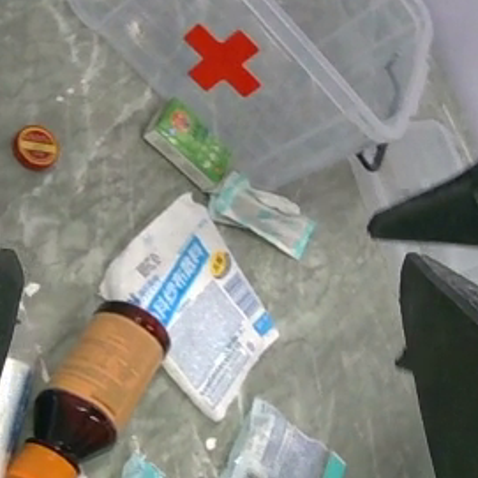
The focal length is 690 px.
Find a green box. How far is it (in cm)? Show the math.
Location: (175, 133)
Opposite edges: (157, 115), (224, 174)
Apparent size = √((224 − 157)² + (174 − 115)²) = 89 px
True size ≈ 6.1 cm
Depth = focal length × true size / apparent size = 690 × 6.1 / 89 = 47.3 cm
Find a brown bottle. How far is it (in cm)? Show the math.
Location: (85, 406)
Opposite edges: (51, 380), (121, 428)
Apparent size = √((121 − 51)² + (428 − 380)²) = 85 px
True size ≈ 4.0 cm
Depth = focal length × true size / apparent size = 690 × 4.0 / 85 = 32.5 cm
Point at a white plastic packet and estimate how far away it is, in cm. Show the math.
Location: (179, 270)
Opposite edges: (139, 234), (251, 368)
Apparent size = √((251 − 139)² + (368 − 234)²) = 175 px
True size ≈ 11.0 cm
Depth = focal length × true size / apparent size = 690 × 11.0 / 175 = 43.4 cm
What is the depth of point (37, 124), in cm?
40.7
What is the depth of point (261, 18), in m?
0.400
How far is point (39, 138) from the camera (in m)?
0.396
